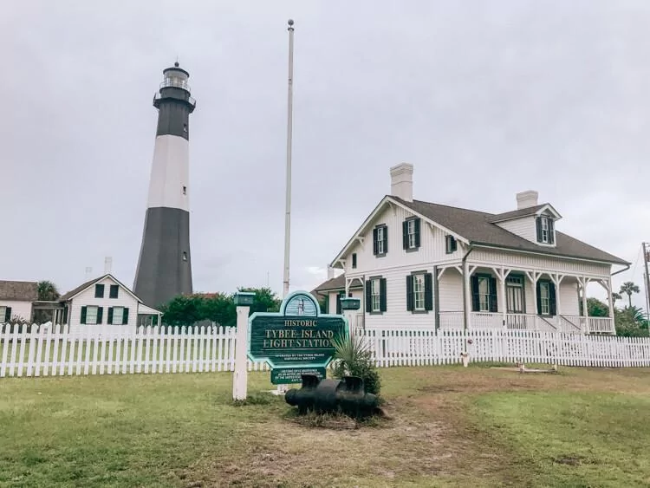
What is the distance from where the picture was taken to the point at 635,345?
1917cm

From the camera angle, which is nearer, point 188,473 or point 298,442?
point 188,473

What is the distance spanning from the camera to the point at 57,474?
443cm

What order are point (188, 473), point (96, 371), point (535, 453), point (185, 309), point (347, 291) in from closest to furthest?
point (188, 473) < point (535, 453) < point (96, 371) < point (347, 291) < point (185, 309)

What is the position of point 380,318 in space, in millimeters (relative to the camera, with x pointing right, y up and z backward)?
(2739, -3653, -24281)

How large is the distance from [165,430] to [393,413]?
3.51 meters

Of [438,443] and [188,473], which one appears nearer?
[188,473]

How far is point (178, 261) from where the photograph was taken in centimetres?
3847

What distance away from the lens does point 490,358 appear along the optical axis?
16641 millimetres

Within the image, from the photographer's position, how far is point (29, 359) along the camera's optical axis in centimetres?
1098

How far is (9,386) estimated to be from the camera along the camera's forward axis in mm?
9523

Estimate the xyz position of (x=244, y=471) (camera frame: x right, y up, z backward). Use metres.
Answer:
(-0.77, -2.18, -4.75)

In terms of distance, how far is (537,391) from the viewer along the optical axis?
10.3 m

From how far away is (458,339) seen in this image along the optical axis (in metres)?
16.2

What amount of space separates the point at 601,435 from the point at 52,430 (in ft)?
22.7

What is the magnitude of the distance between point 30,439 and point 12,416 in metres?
1.47

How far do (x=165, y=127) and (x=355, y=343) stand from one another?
115 ft

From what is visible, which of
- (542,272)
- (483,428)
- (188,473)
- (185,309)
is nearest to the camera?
(188,473)

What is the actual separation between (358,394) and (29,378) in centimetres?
782

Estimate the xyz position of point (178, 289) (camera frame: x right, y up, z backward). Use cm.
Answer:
(-1126, -348, -3822)

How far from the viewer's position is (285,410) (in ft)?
25.7

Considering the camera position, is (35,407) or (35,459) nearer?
(35,459)

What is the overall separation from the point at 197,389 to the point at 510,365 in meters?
10.9
